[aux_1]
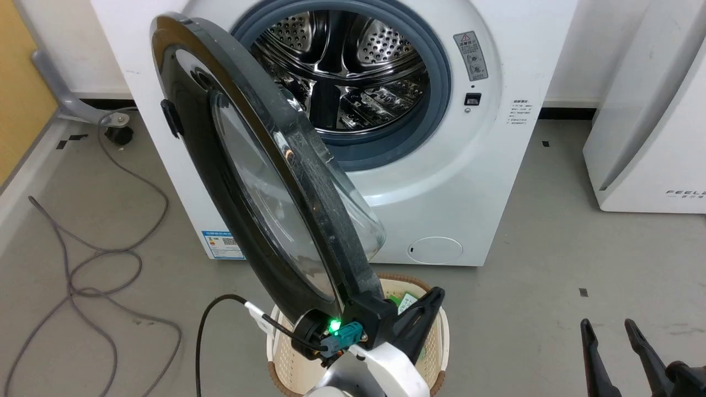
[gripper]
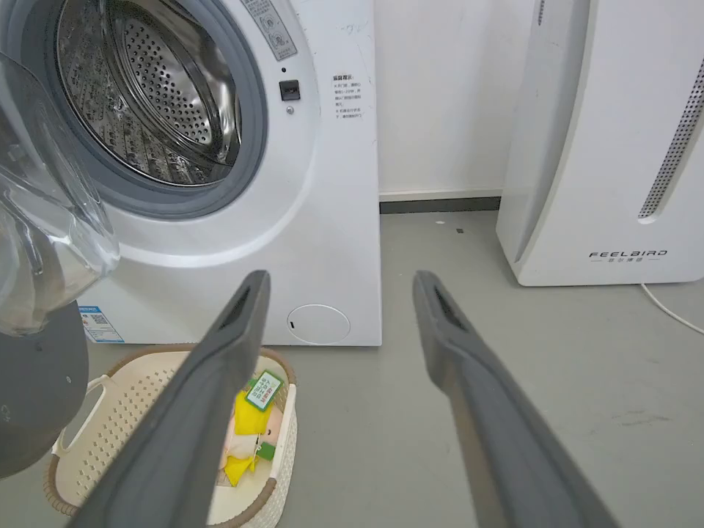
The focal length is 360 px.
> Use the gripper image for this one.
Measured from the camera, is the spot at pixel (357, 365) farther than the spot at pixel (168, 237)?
yes
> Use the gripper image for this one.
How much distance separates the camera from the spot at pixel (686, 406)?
approximately 22.6 in
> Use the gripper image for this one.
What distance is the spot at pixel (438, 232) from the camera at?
approximately 39.0 in
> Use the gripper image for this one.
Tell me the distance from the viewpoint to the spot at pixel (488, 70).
approximately 32.0 in
